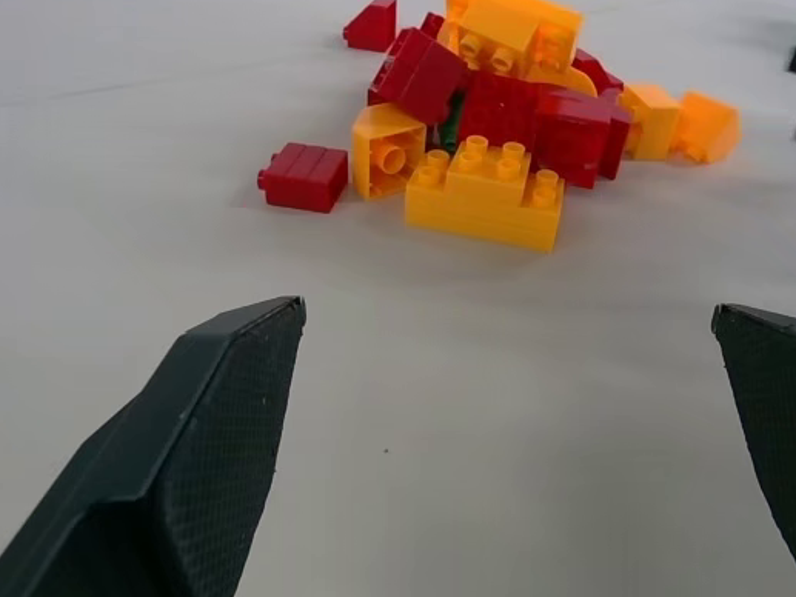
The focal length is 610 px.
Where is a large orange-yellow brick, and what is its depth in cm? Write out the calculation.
Location: (487, 191)
Endpoints: (412, 174), (562, 204)
Apparent size = √((562 − 412)² + (204 − 174)²) = 153 px
Real size ≈ 6.1 cm
Distance from the camera = focal length × real size ÷ apparent size = 610 × 6.1 ÷ 153 = 24.3 cm
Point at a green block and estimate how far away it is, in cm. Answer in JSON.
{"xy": [454, 120], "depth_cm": 26.5}
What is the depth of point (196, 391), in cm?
6.5
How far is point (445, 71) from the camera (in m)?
0.254
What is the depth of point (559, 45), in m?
0.260
